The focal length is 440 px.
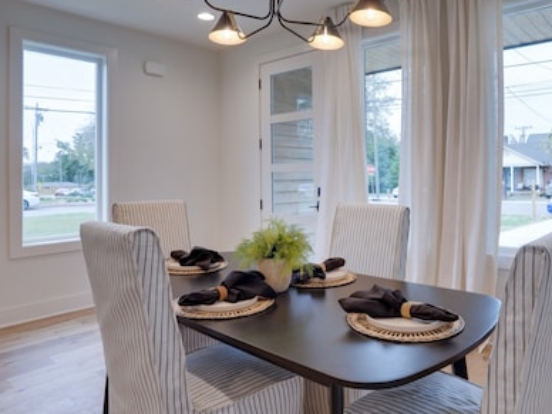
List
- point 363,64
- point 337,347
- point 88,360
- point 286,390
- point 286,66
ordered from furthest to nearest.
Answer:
point 286,66 > point 363,64 > point 88,360 > point 286,390 > point 337,347

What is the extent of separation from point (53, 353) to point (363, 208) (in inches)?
93.3

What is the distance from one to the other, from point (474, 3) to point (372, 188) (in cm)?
157

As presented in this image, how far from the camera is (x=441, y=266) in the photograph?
3005 mm

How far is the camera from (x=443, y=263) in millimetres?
2998

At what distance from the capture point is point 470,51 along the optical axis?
2.79 meters

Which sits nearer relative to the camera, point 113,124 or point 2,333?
point 2,333

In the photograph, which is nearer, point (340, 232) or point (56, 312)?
point (340, 232)

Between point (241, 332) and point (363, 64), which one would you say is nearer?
point (241, 332)

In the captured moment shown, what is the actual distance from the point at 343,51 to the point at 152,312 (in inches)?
116

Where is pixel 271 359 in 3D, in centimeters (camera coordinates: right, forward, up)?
(-1, 119, -40)

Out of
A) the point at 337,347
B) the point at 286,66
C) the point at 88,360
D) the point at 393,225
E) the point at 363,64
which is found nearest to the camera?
the point at 337,347

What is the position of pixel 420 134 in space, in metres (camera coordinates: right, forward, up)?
(1.06, 3.08, 0.53)

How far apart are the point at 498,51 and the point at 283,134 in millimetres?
2159

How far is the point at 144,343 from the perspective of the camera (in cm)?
122

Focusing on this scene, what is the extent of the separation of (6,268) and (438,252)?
3406mm

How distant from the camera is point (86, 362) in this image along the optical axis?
9.89 feet

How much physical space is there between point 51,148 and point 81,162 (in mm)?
278

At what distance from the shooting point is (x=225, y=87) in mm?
4991

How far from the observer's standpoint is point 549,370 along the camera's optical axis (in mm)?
1030

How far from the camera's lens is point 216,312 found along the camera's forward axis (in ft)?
4.93

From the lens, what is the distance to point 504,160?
2912 mm

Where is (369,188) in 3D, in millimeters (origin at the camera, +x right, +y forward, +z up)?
(789, 3596, 157)
